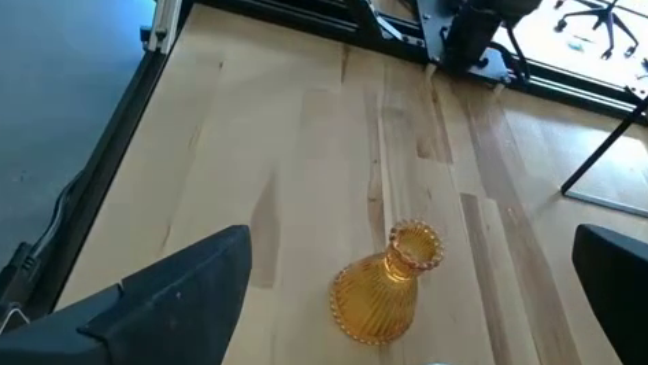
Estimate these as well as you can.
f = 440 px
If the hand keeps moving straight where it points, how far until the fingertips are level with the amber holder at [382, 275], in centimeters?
About 17.4 centimeters along the axis.

